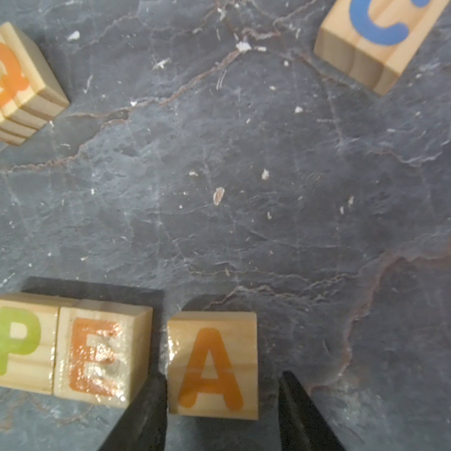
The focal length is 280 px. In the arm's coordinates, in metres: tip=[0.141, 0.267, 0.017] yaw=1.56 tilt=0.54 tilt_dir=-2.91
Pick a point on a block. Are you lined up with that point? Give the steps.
Block: at (212, 340)
Spot straight below the gripper: (225, 395)
Gap right in the picture: about -0.004 m
Gap up in the picture: about 0.018 m
Picture right, in the arm's axes = (cos(yaw), sin(yaw)) = (cos(1.56), sin(1.56)) = (0.011, 1.000)
Picture up, in the arm's axes = (-sin(yaw), cos(yaw)) = (-1.000, 0.011)
Move = gap right * picture right + gap up * picture up = -0.004 * (0.011, 1.000) + 0.018 * (-1.000, 0.011) = (-0.018, -0.004) m
Target = tip + move = (0.141, 0.267) + (-0.018, -0.004) = (0.123, 0.263) m
Distance to move = sqrt((-0.018)^2 + (-0.004)^2) = 0.018 m
Lined up (within 0.02 m)? 0.018 < 0.02, so yes
